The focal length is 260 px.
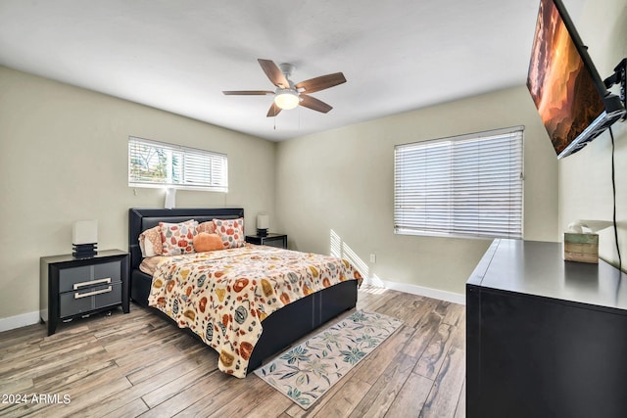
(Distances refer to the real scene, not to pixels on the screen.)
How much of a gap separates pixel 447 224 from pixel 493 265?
7.82 feet

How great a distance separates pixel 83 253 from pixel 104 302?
0.60 m

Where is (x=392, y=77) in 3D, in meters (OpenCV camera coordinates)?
(0.85, -1.41, 2.77)

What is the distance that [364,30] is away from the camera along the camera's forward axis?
2.04 m

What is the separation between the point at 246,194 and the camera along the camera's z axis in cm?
494

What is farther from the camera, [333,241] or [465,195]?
[333,241]

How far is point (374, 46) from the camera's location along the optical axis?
2234 millimetres

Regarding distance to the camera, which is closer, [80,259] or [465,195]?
[80,259]

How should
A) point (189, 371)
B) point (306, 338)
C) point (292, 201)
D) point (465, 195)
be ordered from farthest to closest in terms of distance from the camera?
point (292, 201) > point (465, 195) > point (306, 338) > point (189, 371)

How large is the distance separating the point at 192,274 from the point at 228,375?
100 cm

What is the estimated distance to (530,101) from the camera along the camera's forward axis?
286cm

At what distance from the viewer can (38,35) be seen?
6.97 feet

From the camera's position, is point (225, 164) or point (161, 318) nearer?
point (161, 318)

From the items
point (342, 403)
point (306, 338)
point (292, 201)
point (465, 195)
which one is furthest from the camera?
point (292, 201)

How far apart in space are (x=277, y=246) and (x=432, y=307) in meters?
2.89

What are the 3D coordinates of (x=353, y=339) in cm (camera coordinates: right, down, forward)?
(38, 126, 249)

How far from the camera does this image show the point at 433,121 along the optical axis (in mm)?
3521

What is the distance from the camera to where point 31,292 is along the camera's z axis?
9.09 ft

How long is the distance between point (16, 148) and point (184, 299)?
2378mm

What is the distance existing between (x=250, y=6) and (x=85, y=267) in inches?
119

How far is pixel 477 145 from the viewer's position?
3211mm

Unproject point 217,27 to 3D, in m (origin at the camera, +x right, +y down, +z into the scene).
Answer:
(-0.75, -1.42, 2.02)

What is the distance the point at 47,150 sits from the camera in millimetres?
2850
